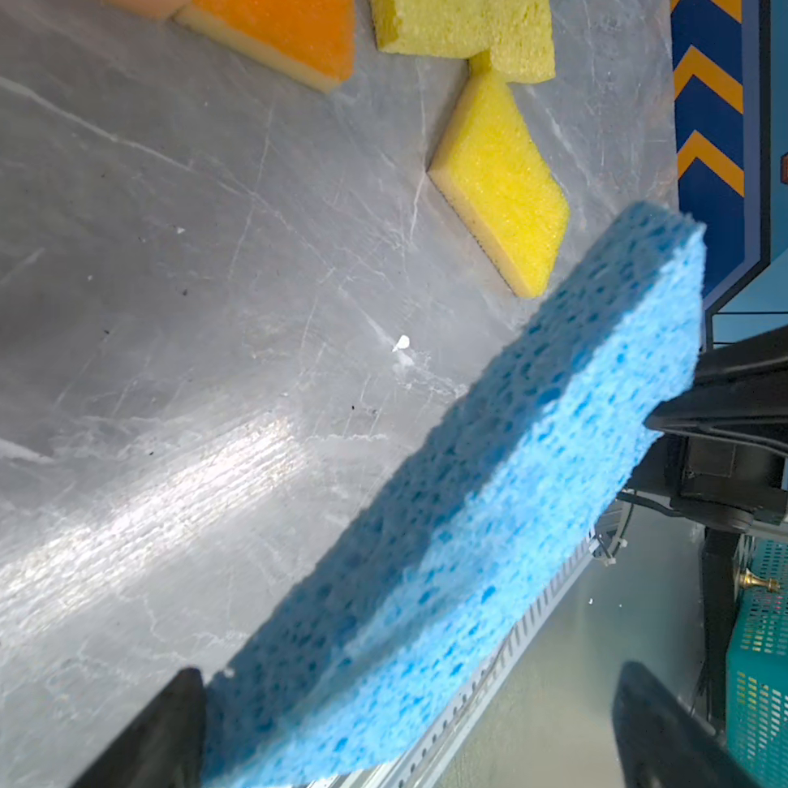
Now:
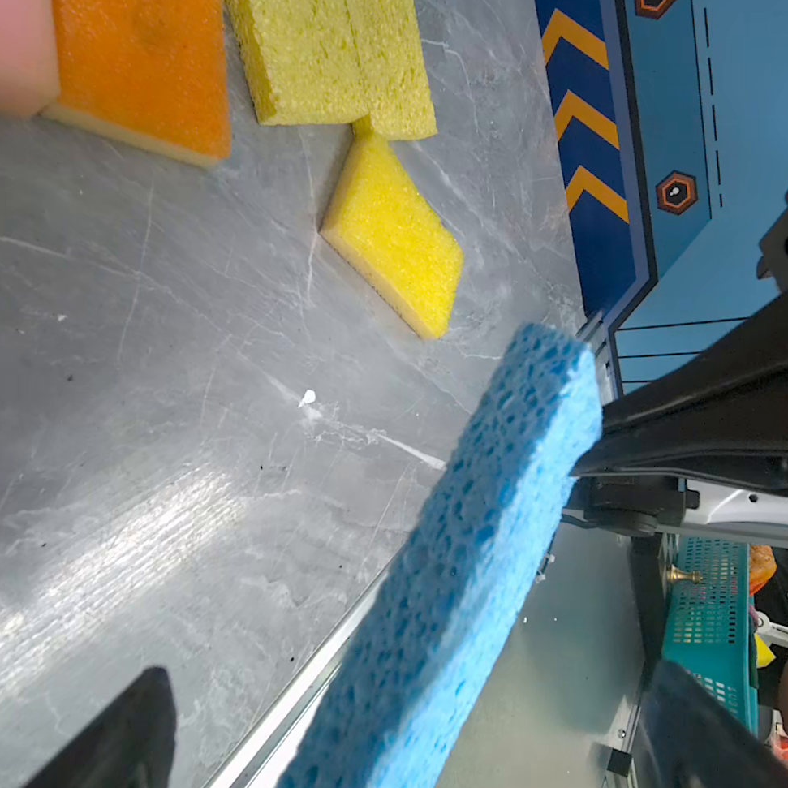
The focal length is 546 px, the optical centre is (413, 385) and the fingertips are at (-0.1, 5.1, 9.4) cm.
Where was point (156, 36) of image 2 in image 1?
out of view
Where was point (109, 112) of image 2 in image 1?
[240, 19]
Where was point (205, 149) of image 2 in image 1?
[327, 69]
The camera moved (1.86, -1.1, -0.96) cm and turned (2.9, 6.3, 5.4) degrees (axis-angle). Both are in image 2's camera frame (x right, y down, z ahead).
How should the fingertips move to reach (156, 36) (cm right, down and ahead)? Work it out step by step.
Same point in image 1: out of view, so can't triangulate
Estimated depth ≈ 21.6 cm
Right of the camera ≈ -10.1 cm
Down from the camera ≈ -12.9 cm
Offset = (right, down, depth) - fingertips = (-10.1, -12.9, 21.6) - (-0.1, 5.1, 9.4) = (-10.0, -18.0, 12.2) cm
Between the fingers? no
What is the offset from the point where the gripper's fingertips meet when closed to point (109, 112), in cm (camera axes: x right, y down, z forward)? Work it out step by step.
Same point in image 1: (240, 19)
Lens distortion: small, but non-square pixels can throw off triangulation
Estimated depth ≈ 20.4 cm
Right of the camera ≈ -11.3 cm
Down from the camera ≈ -9.5 cm
Offset = (right, down, depth) - fingertips = (-11.3, -9.5, 20.4) - (-0.1, 5.1, 9.4) = (-11.2, -14.6, 11.0) cm
Between the fingers? no
